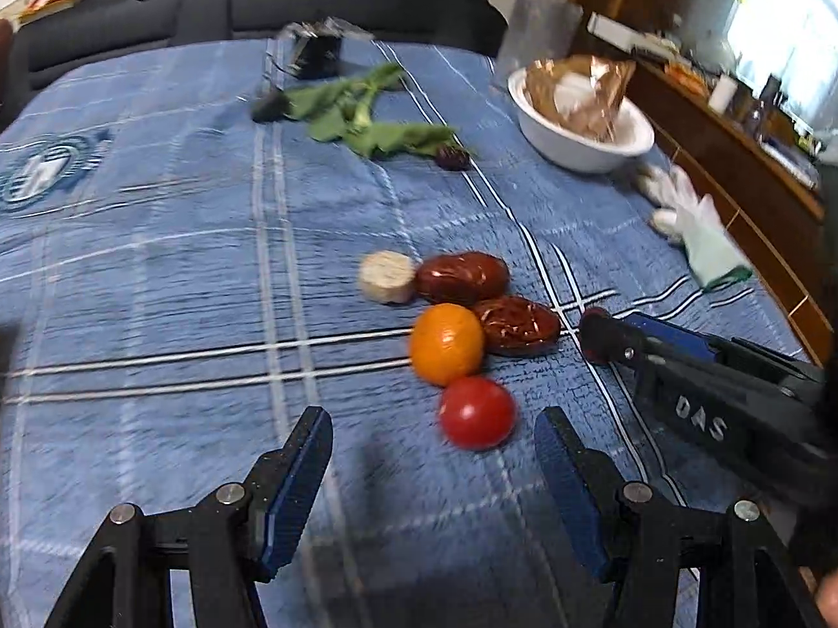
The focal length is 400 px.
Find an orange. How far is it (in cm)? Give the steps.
Location: (445, 344)
Edges: (446, 303), (446, 384)
Apparent size = 384 - 303 = 81 px
Physical size ~ 3.4 cm
Distance from the camera = focal length * physical size / apparent size = 400 * 3.4 / 81 = 16.8 cm
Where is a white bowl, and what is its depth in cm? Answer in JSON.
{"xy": [567, 150], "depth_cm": 31.1}
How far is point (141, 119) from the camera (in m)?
0.272
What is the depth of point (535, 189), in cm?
29.3
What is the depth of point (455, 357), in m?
0.156
